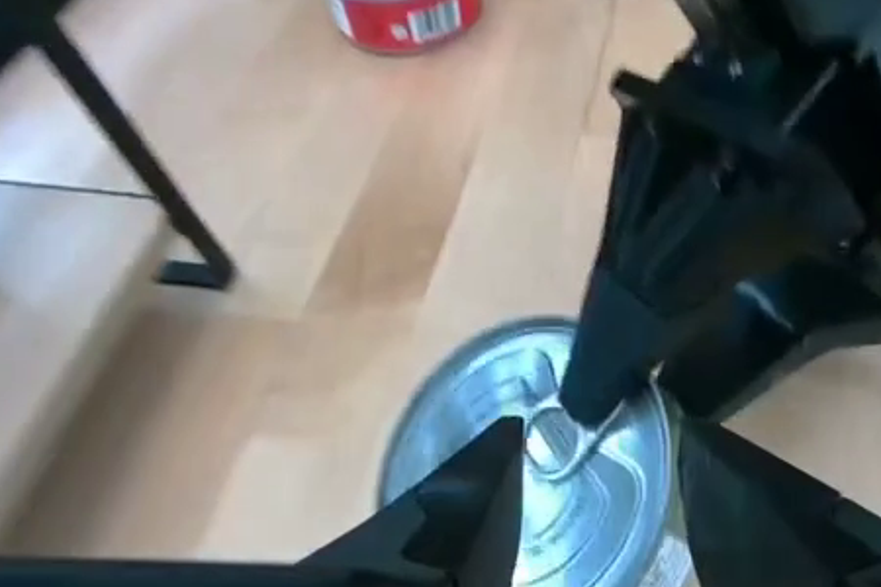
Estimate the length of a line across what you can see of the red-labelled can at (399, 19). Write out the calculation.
Physical size ≈ 7.6 cm
Edge pixels: (335, 19), (476, 19)
Apparent size = 476 - 335 = 141 px
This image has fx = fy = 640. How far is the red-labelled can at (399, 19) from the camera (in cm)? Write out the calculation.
Distance from the camera = focal length × physical size / apparent size = 640 × 7.6 / 141 = 34.5 cm
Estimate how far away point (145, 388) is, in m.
0.243
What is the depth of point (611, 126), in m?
0.304
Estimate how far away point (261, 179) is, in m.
0.299
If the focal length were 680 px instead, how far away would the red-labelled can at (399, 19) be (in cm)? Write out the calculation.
Distance from the camera = focal length × physical size / apparent size = 680 × 7.6 / 141 = 36.7 cm
